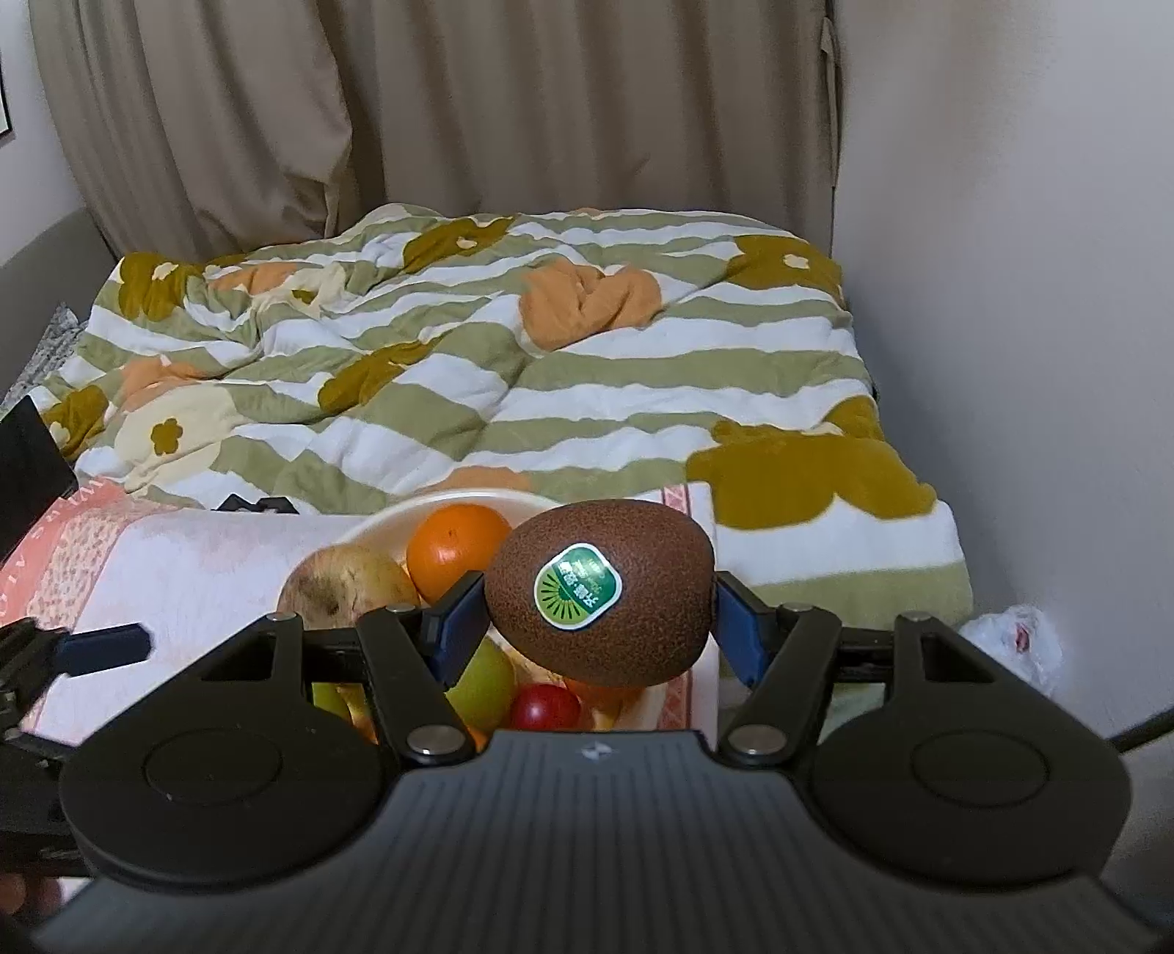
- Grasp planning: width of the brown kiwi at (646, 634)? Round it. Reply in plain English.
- Edge to edge, the brown kiwi at (646, 634) spans 0.05 metres.
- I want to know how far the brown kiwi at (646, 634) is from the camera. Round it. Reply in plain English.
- Seen from the camera, the brown kiwi at (646, 634) lies at a depth of 0.11 metres.
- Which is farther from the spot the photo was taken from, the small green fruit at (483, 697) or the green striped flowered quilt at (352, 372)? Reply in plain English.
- For the small green fruit at (483, 697) versus the green striped flowered quilt at (352, 372), the deeper object is the green striped flowered quilt.
